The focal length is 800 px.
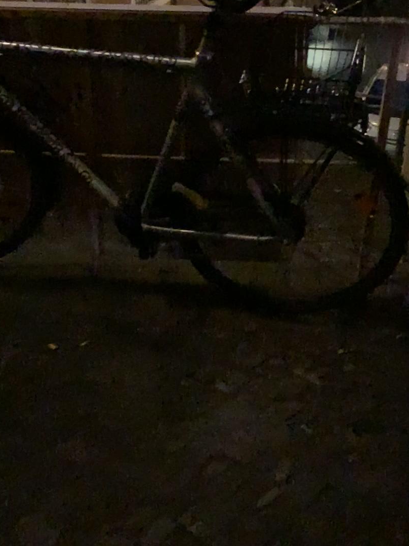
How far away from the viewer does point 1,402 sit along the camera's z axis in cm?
220

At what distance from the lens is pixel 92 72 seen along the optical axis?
241 centimetres

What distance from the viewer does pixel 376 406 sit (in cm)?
222

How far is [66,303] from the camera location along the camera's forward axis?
103 inches

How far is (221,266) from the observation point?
112 inches

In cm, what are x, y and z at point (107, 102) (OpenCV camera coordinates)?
(-30, -53, 247)

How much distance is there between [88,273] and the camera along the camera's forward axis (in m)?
2.77

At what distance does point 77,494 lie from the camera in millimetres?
1926

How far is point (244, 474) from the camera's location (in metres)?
1.99

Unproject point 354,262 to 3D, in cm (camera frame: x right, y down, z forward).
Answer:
(51, -4, 272)

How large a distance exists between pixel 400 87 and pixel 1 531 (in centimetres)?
263

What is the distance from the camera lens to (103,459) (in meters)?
2.03

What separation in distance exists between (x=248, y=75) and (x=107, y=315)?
0.90m

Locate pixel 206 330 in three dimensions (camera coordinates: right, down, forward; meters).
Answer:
(0.01, 0.18, 2.51)
